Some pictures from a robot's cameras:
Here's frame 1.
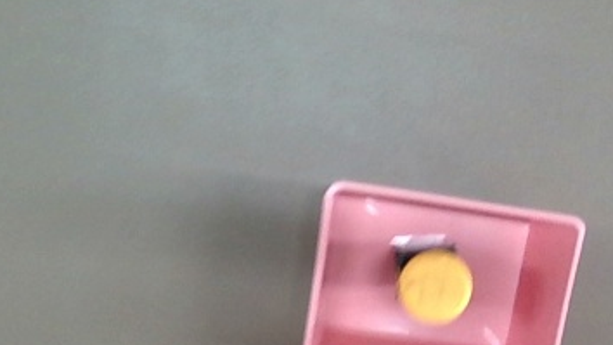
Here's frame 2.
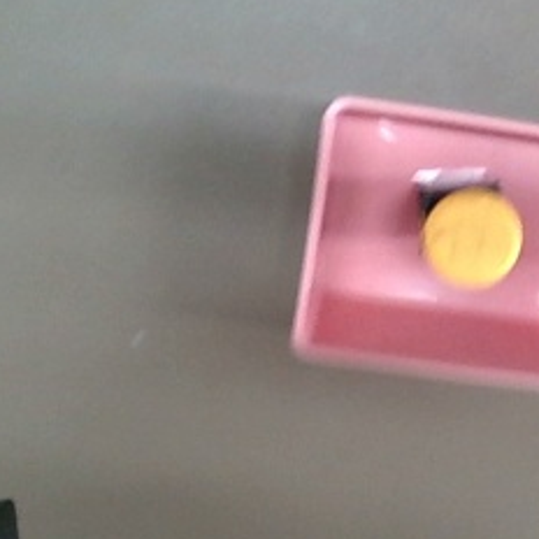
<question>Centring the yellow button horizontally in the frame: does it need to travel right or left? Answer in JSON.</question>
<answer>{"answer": "left"}</answer>
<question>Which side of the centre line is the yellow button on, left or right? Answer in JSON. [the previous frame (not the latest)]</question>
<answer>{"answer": "right"}</answer>
